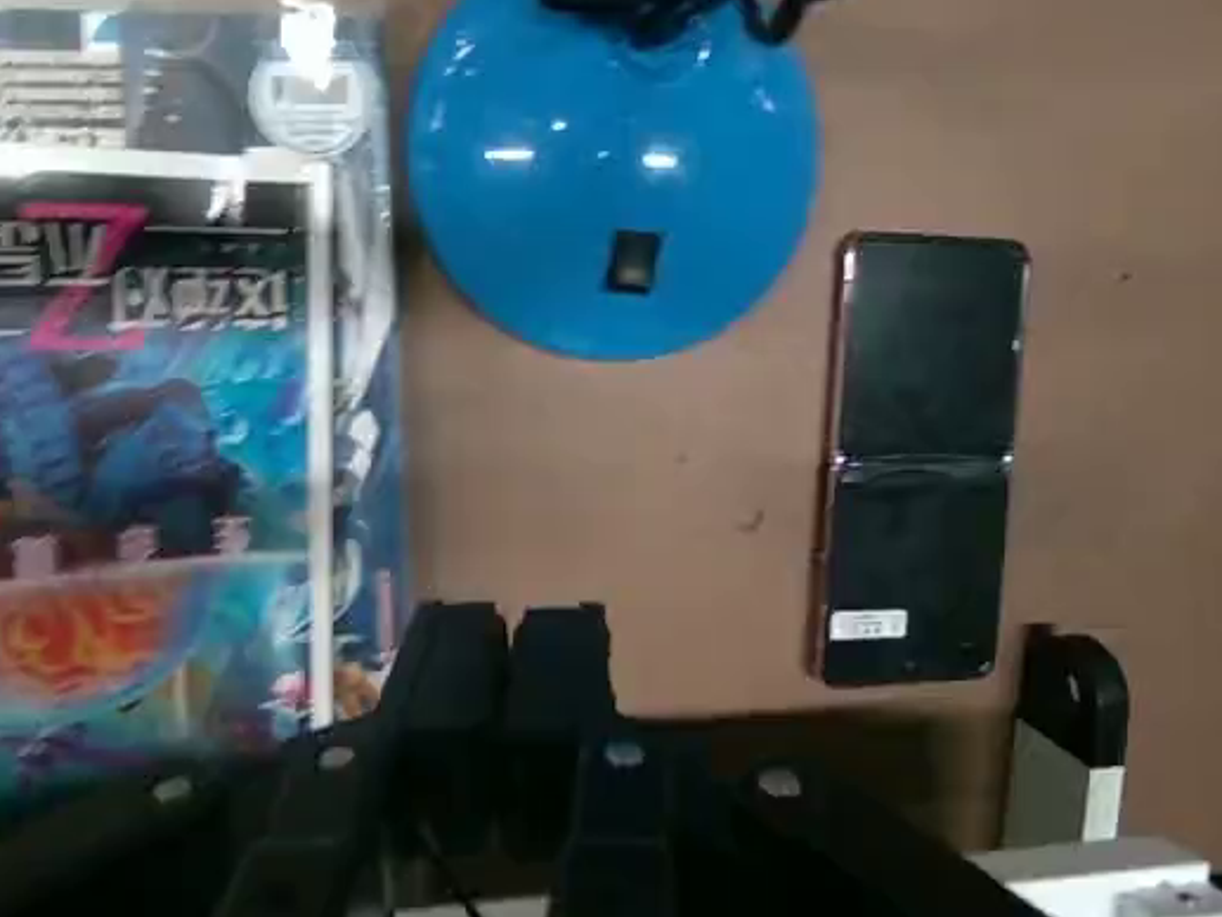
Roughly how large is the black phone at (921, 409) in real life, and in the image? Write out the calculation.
Actual size: about 16.7 cm
Opposite edges: (900, 682), (935, 237)
Size in the image = sqrt((935 - 900)^2 + (682 - 237)^2) = 446 px
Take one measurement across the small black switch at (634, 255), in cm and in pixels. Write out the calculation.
Actual size: about 1.8 cm
Opposite edges: (628, 291), (638, 233)
Size in the image = sqrt((638 - 628)^2 + (291 - 233)^2) = 59 px
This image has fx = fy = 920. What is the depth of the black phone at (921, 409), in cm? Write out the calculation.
Distance = focal length * actual size / size in the image = 920 * 16.7 / 446 = 34.4 cm
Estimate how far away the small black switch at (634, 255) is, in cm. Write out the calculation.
Distance = focal length * actual size / size in the image = 920 * 1.8 / 59 = 28.1 cm
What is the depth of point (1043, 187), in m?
0.341
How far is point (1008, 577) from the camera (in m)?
0.358
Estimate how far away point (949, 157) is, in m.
0.332
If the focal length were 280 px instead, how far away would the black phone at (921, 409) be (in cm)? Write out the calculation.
Distance = focal length * actual size / size in the image = 280 * 16.7 / 446 = 10.5 cm
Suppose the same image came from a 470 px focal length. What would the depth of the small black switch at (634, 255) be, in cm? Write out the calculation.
Distance = focal length * actual size / size in the image = 470 * 1.8 / 59 = 14.3 cm
